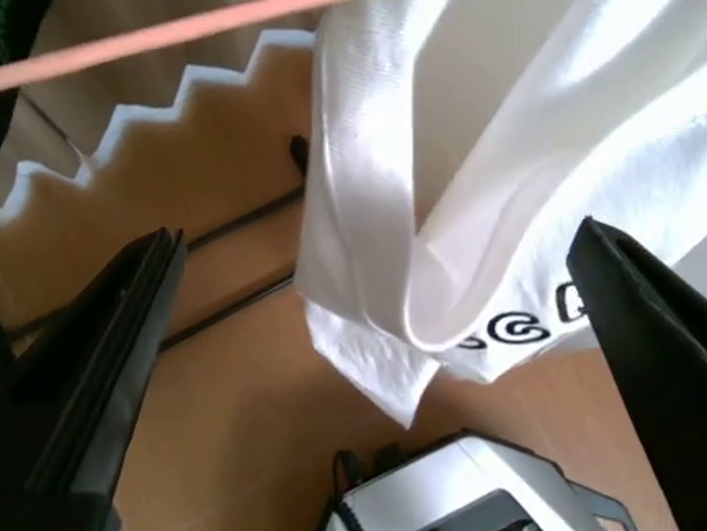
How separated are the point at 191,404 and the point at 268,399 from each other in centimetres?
15.3

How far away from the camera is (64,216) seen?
1099mm

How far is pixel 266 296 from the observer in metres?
1.121

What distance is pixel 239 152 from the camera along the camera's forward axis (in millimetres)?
1149

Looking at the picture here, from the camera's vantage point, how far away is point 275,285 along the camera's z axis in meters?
1.111

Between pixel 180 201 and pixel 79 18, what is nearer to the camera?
pixel 79 18

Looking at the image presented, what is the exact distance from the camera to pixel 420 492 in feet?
2.683

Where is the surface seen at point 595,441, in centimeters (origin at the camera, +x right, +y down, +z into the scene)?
(44.6, 32.5, 99.5)

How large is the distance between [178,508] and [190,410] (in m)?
0.181

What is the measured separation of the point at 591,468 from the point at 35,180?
1257mm

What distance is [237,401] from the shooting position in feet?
3.476

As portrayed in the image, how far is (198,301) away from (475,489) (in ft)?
2.095

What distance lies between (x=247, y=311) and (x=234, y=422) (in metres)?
0.225

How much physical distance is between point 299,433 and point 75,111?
0.750 m

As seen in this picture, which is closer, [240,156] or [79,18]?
[79,18]

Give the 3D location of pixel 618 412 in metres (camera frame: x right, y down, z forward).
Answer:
(0.495, 0.275, 1.010)

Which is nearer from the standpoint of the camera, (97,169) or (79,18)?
(79,18)

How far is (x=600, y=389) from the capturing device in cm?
102.3

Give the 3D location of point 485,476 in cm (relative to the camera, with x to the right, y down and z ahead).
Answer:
(20.5, 32.6, 83.1)

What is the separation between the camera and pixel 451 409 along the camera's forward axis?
39.96 inches

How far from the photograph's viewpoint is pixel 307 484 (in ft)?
3.344
